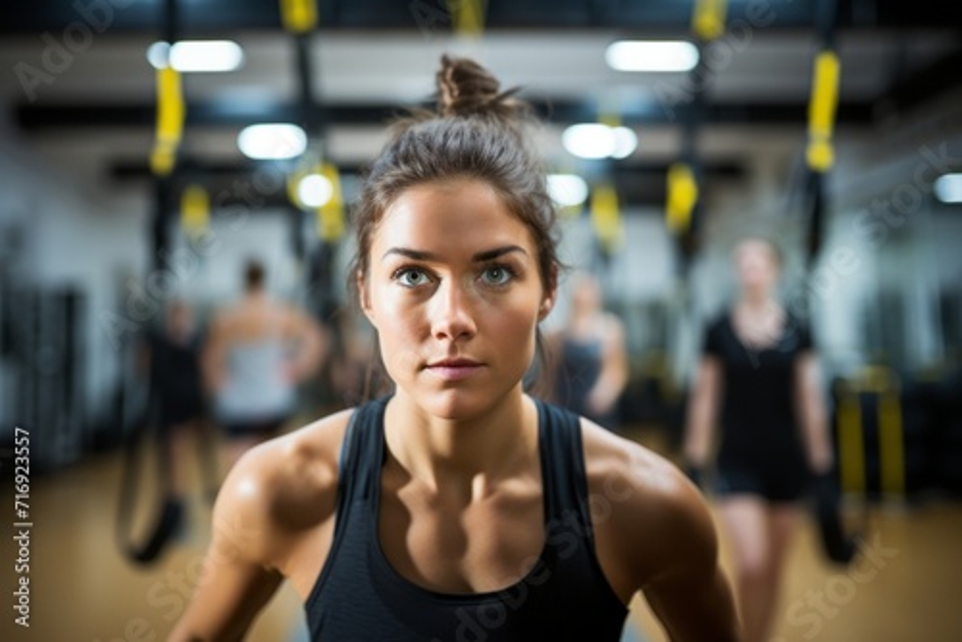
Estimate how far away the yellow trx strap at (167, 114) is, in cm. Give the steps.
Endpoints: (171, 67), (162, 176)
True size ≈ 22.5 cm
Size in the image = √((171 − 162)² + (176 − 67)²) = 109 px
Focal length ≈ 810 px
Distance = focal length × true size ÷ size in the image = 810 × 22.5 ÷ 109 = 167.2 cm
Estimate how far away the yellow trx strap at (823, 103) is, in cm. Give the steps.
Endpoints: (827, 49), (818, 171)
True size ≈ 23.6 cm
Size in the image = √((827 − 818)² + (171 − 49)²) = 122 px
Distance = focal length × true size ÷ size in the image = 810 × 23.6 ÷ 122 = 156.7 cm
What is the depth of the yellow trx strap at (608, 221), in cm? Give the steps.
Endpoints: (601, 182), (610, 252)
True size ≈ 36.8 cm
Size in the image = √((610 − 601)² + (252 − 182)²) = 71 px
Distance = focal length × true size ÷ size in the image = 810 × 36.8 ÷ 71 = 419.8 cm
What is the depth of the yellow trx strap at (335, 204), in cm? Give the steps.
Endpoints: (331, 164), (331, 242)
True size ≈ 20.7 cm
Size in the image = 242 − 164 = 78 px
Distance = focal length × true size ÷ size in the image = 810 × 20.7 ÷ 78 = 215.0 cm
